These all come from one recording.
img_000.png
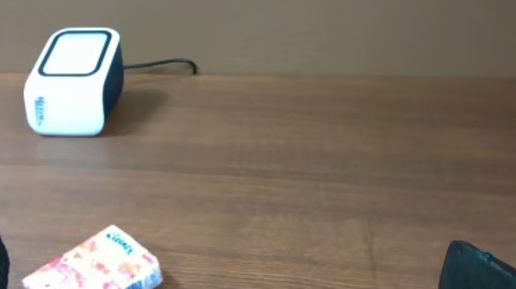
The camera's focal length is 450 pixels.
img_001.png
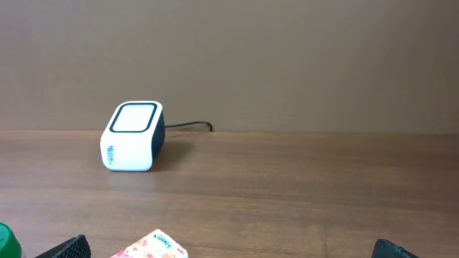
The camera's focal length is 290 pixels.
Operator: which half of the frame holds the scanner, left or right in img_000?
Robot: left
